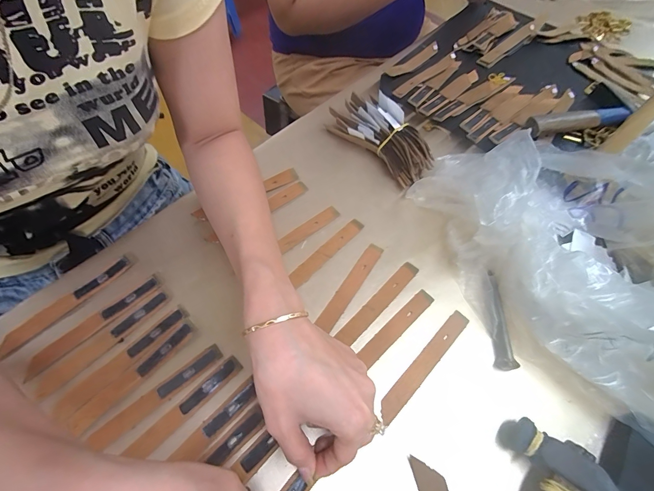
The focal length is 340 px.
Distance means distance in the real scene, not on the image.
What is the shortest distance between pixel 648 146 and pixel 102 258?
584 millimetres

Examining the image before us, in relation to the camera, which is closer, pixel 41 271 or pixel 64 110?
pixel 64 110

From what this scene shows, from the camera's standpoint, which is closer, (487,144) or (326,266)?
(326,266)

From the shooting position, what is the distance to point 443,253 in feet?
1.175

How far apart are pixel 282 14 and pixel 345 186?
34.1 centimetres

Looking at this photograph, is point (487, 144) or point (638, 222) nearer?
point (638, 222)

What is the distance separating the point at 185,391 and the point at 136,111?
0.223 meters

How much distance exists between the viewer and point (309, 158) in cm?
41.9

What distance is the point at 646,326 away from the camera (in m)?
0.238

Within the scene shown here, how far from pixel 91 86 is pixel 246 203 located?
0.129 metres

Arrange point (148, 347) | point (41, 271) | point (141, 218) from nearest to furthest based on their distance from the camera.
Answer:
point (148, 347) → point (41, 271) → point (141, 218)

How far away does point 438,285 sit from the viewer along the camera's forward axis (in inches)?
13.42

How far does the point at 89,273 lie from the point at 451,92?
48.0 centimetres

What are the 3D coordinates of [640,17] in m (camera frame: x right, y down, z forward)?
(0.557, -0.404, 0.597)

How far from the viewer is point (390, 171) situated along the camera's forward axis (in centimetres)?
40.4

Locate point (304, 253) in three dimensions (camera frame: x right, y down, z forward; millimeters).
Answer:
(-24, 9, 349)

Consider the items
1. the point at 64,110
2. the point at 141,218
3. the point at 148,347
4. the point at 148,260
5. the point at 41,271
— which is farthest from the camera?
the point at 141,218

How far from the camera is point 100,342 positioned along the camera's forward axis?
29.6cm

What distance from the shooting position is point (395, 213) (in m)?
0.381

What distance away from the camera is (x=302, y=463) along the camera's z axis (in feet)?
0.790

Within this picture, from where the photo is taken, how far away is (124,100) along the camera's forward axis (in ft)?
0.761

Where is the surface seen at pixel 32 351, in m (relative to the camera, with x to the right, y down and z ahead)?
(-0.251, 0.090, 0.286)

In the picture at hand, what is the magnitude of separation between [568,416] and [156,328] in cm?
36.7
